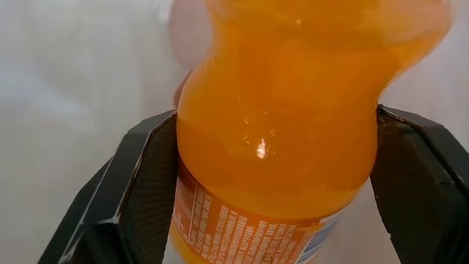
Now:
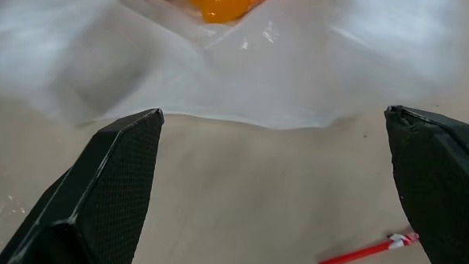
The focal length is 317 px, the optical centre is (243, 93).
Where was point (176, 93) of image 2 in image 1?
out of view
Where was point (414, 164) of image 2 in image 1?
on the gripper
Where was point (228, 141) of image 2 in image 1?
out of view
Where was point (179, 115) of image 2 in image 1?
out of view
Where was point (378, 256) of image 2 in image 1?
out of view
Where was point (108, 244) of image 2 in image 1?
on the gripper
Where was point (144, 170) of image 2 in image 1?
on the gripper
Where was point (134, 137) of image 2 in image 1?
on the gripper
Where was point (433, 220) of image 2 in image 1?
on the gripper
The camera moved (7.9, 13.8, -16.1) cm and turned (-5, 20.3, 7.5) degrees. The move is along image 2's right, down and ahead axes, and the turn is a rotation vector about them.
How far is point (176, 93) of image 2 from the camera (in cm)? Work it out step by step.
In image 1: out of view, so can't triangulate
Estimated depth ≈ 22.6 cm
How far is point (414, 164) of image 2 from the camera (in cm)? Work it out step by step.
In image 1: it moves with the camera, so can't triangulate
Estimated depth ≈ 8.1 cm
